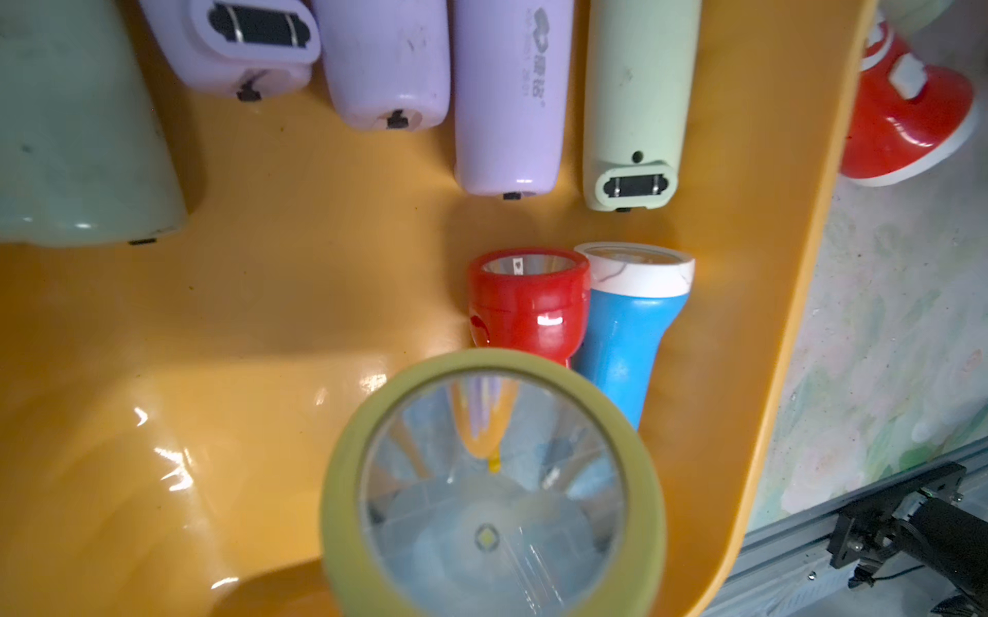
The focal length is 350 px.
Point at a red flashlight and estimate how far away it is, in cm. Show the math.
Location: (530, 286)
Endpoints: (469, 301), (588, 309)
Size in the image = sqrt((588 - 469)^2 + (309 - 301)^2) = 119 px
Actual size: about 4.2 cm
Depth = focal length * actual size / size in the image = 350 * 4.2 / 119 = 12.4 cm
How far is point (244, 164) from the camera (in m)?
0.115
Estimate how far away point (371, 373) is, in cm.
14.9
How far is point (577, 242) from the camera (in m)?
0.161
